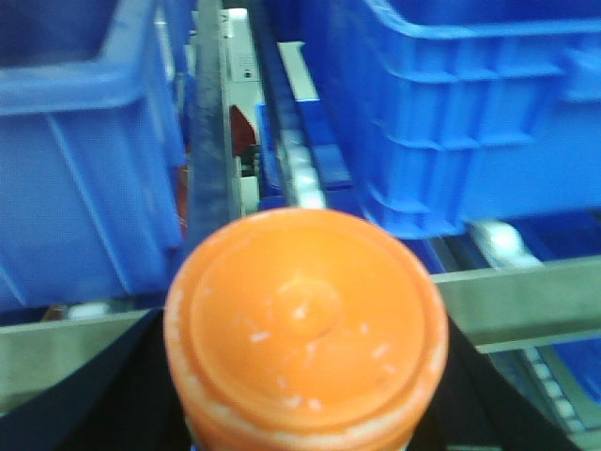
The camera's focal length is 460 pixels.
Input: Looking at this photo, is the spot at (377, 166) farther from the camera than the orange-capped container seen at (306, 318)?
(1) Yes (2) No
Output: (1)
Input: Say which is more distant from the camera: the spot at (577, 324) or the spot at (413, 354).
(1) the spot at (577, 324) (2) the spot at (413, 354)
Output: (1)
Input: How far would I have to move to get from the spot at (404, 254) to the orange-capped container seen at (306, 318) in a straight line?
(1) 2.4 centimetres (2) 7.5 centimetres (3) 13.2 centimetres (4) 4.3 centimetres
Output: (1)
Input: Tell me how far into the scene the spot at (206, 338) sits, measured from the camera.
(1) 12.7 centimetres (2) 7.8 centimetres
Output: (2)
